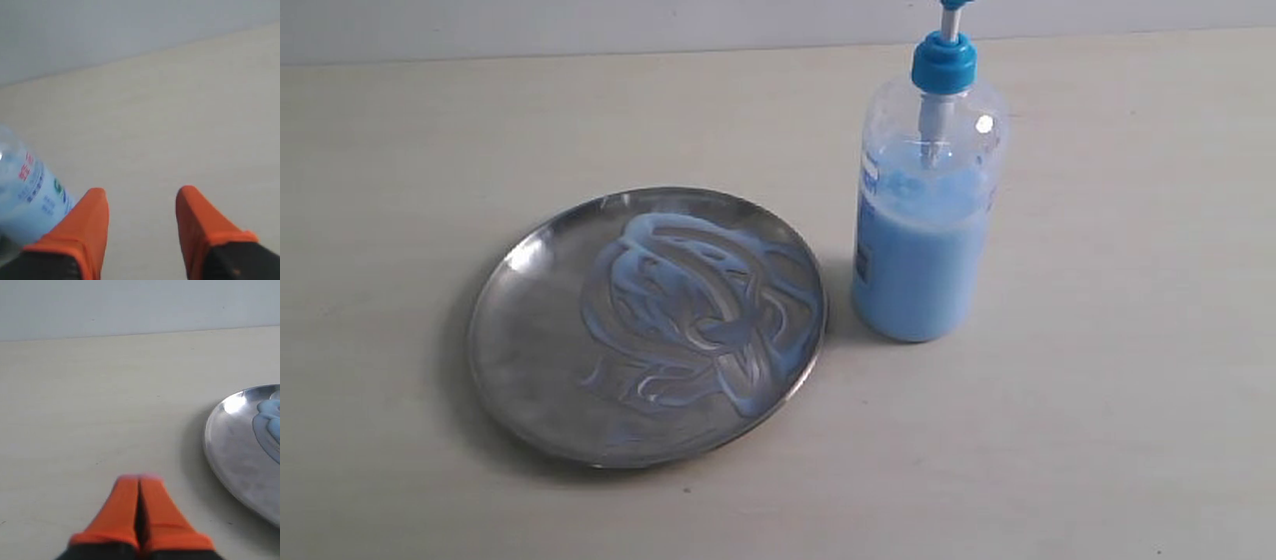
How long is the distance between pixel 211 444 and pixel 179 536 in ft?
0.988

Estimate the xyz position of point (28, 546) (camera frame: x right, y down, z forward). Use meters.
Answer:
(-0.093, 0.106, 0.287)

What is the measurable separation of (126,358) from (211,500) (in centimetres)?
31.2

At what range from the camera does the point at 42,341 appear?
0.617 m

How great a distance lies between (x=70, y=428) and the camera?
0.412m

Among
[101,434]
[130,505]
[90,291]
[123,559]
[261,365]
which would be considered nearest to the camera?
[123,559]

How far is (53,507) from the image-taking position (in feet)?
1.045

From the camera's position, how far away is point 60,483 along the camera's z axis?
341 millimetres

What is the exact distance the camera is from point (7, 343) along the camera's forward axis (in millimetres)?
614

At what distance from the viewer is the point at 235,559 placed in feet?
0.906

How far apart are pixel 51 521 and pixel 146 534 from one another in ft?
0.773

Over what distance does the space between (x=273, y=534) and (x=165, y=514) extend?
0.240 m

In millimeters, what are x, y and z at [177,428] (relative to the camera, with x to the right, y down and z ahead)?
(45, 10, 410)

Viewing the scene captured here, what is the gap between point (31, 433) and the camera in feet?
1.332

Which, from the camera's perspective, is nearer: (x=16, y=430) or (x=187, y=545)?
(x=187, y=545)

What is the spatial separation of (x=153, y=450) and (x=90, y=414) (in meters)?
0.104

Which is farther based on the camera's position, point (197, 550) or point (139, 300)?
point (139, 300)

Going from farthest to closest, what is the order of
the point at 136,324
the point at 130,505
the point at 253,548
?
the point at 136,324
the point at 253,548
the point at 130,505

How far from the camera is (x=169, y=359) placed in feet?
1.822

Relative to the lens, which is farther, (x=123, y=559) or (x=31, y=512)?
(x=31, y=512)

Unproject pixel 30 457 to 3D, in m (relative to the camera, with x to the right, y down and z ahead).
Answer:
(-0.120, 0.042, 0.372)

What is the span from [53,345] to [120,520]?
1.840ft

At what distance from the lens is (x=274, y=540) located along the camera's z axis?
0.948 feet
